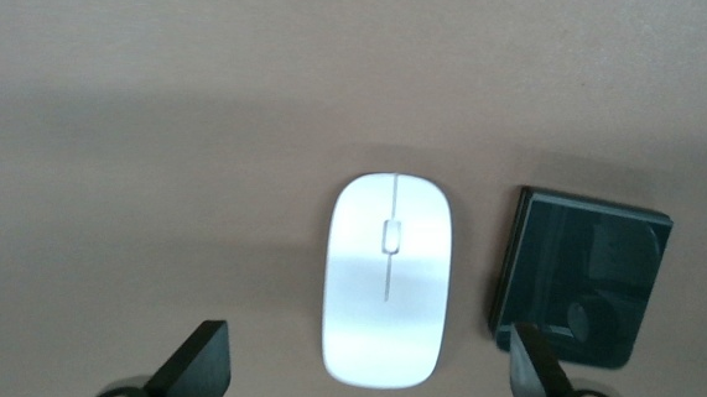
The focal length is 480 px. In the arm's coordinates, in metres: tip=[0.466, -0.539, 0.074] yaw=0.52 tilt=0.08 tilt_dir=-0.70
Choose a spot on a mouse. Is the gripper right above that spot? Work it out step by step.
Mouse: pixel (386, 281)
Spot straight below the gripper: (373, 285)
Error right in the image ≈ 0.006 m
Error up in the image ≈ 0.002 m
Image right, in the arm's axes = (cos(yaw), sin(yaw)) = (cos(0.52), sin(0.52)) = (0.868, 0.497)
Image up, in the arm's axes = (-sin(yaw), cos(yaw)) = (-0.497, 0.868)
Move = error right × image right + error up × image up = 0.006 × (0.868, 0.497) + 0.002 × (-0.497, 0.868) = (0.004, 0.005) m
Goal = tip + move = (0.466, -0.539) + (0.004, 0.005) = (0.470, -0.534) m
Length of the move = √(0.004² + 0.005²) = 0.006 m
Lined up (within 0.02 m)? 0.006 < 0.02, so yes
